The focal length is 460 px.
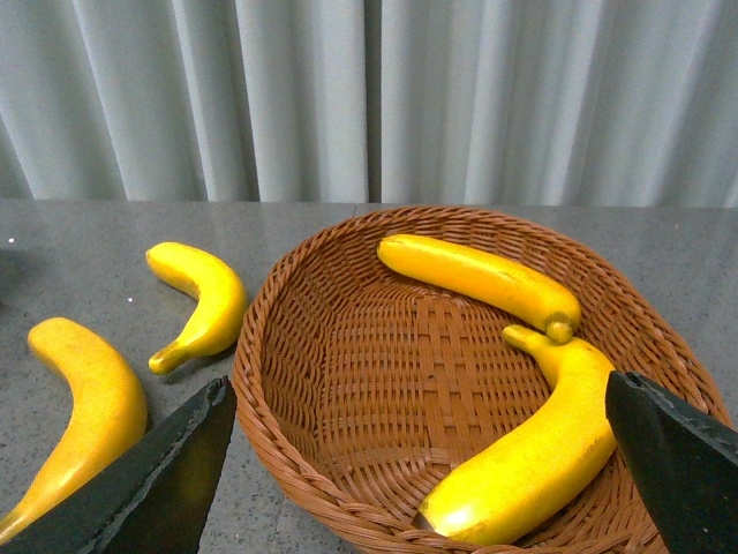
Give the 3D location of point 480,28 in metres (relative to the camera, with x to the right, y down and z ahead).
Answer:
(0.130, -0.299, 0.536)

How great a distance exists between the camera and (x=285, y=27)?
54.3 centimetres

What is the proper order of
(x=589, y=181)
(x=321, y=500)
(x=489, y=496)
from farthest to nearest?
(x=589, y=181)
(x=489, y=496)
(x=321, y=500)

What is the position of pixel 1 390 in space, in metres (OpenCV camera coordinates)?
(-0.261, 0.077, 0.323)

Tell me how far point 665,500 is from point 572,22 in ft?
1.937

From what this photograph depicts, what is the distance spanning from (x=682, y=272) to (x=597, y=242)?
3.59 inches

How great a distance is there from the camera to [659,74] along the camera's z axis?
0.556 metres

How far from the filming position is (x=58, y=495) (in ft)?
0.705

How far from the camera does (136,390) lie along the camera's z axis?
287 millimetres

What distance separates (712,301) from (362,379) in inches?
13.45

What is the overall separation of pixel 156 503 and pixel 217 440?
2.1 centimetres

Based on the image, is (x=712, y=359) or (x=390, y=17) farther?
(x=390, y=17)

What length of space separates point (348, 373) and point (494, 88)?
42.2 centimetres

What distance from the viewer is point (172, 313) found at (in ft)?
1.326

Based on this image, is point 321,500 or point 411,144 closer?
point 321,500

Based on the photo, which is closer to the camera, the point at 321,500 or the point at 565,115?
the point at 321,500

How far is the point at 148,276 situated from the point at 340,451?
302 millimetres

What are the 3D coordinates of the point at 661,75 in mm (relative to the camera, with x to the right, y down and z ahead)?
(356, -253, 555)

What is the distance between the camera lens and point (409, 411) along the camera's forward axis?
294 millimetres

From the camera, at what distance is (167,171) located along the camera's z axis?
0.640 m

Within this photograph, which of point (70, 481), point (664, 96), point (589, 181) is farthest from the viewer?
point (589, 181)

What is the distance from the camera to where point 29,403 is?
0.313m

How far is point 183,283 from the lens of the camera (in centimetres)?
40.1
